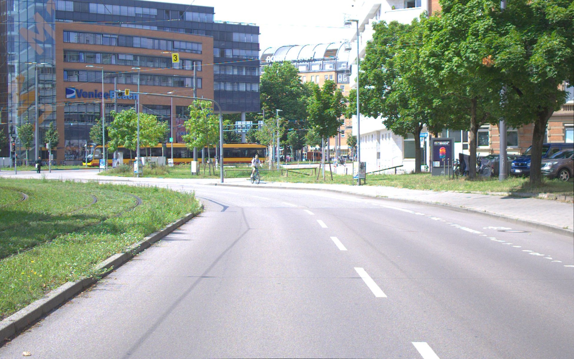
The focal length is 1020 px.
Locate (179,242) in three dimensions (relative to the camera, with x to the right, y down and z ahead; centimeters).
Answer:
(-183, 115, 1778)

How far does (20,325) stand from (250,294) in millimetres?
3265

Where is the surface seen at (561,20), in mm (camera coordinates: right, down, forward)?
(8434, -4708, 31268)

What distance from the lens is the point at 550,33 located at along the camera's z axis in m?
30.8

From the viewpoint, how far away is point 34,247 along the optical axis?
579 inches

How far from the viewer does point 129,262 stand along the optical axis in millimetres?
14151

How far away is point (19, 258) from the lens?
13.4 metres

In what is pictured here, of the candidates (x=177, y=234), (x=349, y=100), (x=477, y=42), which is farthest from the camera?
(x=349, y=100)

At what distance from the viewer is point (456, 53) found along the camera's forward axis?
3475 cm

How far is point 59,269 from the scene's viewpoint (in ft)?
38.5

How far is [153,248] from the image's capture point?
51.5 ft

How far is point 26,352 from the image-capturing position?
773 centimetres

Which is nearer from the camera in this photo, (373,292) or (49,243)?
(373,292)

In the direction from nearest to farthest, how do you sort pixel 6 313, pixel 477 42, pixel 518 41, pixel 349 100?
pixel 6 313 < pixel 518 41 < pixel 477 42 < pixel 349 100

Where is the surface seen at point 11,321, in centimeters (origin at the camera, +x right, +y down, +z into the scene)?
(-226, 120, 846)

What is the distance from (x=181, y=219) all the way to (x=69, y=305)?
1203cm

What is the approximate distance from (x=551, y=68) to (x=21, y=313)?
23754 mm

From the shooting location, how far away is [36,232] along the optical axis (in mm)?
17642

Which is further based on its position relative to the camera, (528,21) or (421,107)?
(421,107)

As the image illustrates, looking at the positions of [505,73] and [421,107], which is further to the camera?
[421,107]

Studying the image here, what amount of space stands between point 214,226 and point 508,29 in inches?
612

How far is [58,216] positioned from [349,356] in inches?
616

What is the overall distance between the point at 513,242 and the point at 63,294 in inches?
433
